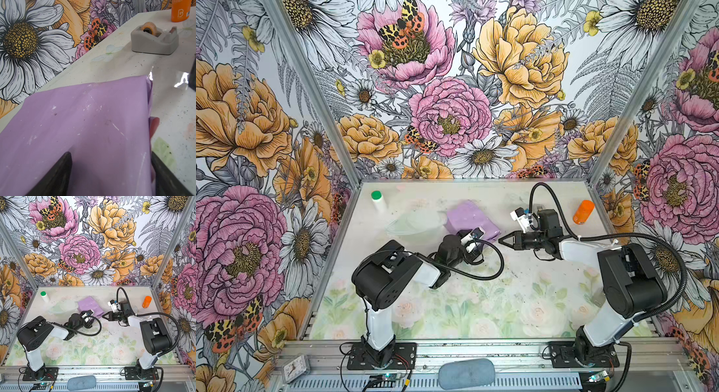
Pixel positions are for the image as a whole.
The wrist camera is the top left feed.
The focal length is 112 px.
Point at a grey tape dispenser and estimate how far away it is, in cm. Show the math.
Pixel: (154, 41)
Edges: (130, 35), (178, 40)
Apparent size = √((178 - 130)² + (40 - 35)²) = 48 px
Real size ≈ 12.2 cm
Distance from the camera = focal length · real size / apparent size = 112 · 12.2 / 48 = 28.5 cm
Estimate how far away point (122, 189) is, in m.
0.069
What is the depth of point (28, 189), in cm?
9.2
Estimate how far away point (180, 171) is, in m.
0.130
